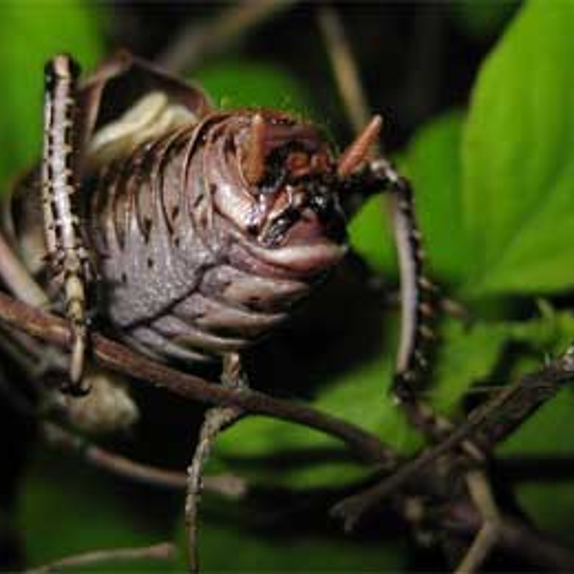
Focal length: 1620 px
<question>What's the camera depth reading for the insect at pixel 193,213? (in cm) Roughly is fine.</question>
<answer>9 centimeters</answer>
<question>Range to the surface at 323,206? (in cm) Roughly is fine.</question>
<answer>9 centimeters</answer>
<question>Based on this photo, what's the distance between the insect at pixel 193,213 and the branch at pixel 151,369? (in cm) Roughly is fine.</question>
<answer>1 centimeter</answer>
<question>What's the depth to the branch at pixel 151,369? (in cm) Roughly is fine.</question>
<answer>9 centimeters</answer>
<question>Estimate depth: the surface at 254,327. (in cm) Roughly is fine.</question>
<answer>9 centimeters</answer>
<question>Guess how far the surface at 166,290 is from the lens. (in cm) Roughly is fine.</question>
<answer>9 centimeters</answer>
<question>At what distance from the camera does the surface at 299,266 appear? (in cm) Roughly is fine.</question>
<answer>9 centimeters</answer>
